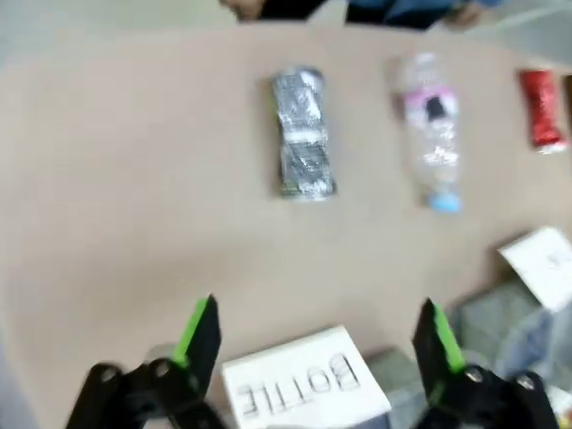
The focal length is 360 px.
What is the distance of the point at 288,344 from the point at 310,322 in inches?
1.23

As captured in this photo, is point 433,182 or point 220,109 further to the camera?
point 433,182

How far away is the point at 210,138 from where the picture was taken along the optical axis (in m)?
0.315

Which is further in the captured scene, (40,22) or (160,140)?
(40,22)

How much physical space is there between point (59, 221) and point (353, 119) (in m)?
0.302

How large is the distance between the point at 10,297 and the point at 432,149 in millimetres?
445

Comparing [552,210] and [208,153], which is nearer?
[208,153]

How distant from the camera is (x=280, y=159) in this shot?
33.5 cm

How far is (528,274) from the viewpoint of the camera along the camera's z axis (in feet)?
1.197

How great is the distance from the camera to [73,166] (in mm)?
279

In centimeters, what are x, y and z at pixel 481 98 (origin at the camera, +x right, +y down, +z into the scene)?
(26.1, -15.7, 41.3)

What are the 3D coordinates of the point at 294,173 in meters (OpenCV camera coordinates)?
(0.007, -0.034, 0.293)

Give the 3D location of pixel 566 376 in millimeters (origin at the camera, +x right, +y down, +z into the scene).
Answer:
(490, 279, 439)

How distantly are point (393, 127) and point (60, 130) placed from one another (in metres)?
0.335

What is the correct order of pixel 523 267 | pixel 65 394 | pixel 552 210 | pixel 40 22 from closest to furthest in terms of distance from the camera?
pixel 65 394 < pixel 523 267 < pixel 552 210 < pixel 40 22

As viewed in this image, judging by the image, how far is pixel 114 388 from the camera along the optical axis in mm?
85

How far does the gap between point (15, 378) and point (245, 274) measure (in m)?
0.272

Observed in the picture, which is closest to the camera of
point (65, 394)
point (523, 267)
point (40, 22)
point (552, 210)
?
point (65, 394)

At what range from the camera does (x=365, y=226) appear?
0.365 m

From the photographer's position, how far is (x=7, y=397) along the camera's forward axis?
0.863 ft

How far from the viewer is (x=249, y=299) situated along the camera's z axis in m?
0.332

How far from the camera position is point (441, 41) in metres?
0.390

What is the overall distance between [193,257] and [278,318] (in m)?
0.102
